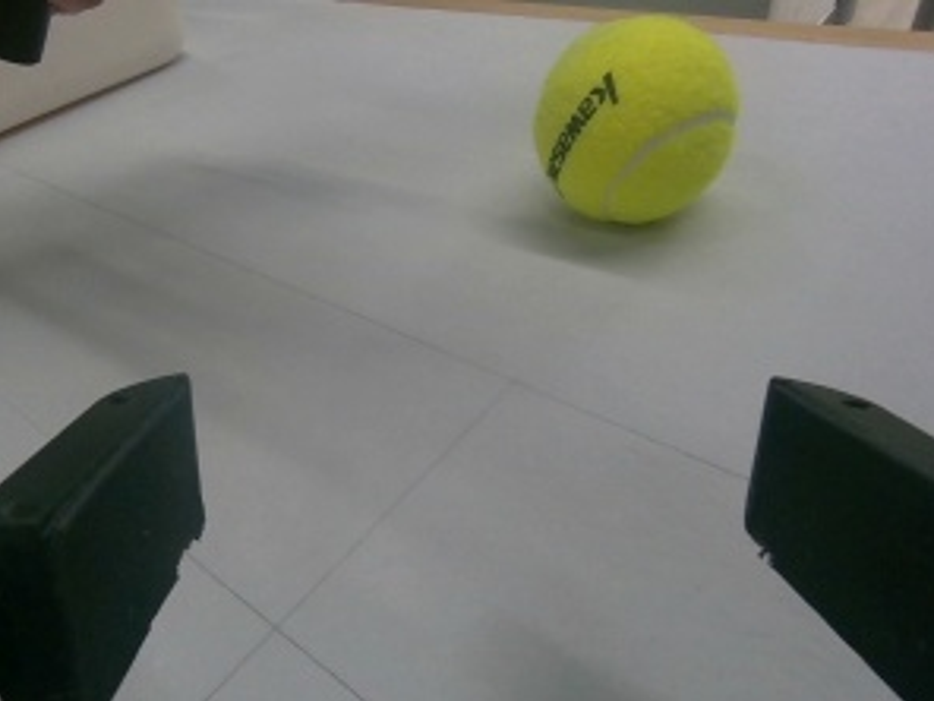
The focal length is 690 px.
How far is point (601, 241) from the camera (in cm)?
24.3
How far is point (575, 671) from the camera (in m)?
0.134
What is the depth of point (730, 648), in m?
0.133
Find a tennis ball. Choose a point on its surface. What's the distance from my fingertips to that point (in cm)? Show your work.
Where the fingertips would meet: at (463, 418), depth ≈ 11.2 cm
Tennis ball: at (638, 102), depth ≈ 20.6 cm
Forward = object depth - fingertip depth = 20.6 - 11.2 = 9.4 cm
Right of the fingertips ≈ 6.1 cm
Down from the fingertips ≈ -9.0 cm
Distance = √(forward² + right² + down²) = √(9.4² + 6.1² + (-9.0)²) = 14.4 cm
